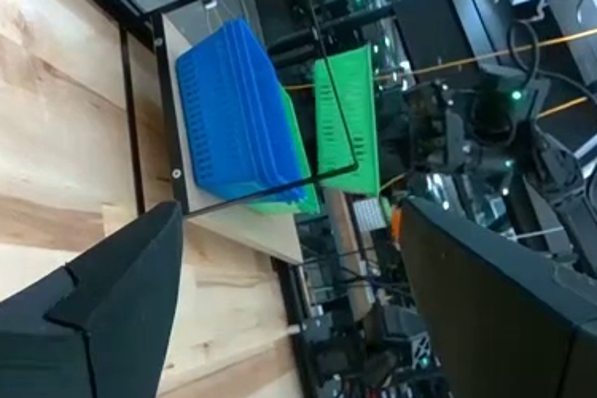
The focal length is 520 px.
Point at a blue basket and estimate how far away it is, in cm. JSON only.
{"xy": [244, 158], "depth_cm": 41.4}
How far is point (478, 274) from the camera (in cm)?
7.6
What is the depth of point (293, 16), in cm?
476.0
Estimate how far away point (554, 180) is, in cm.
58.6
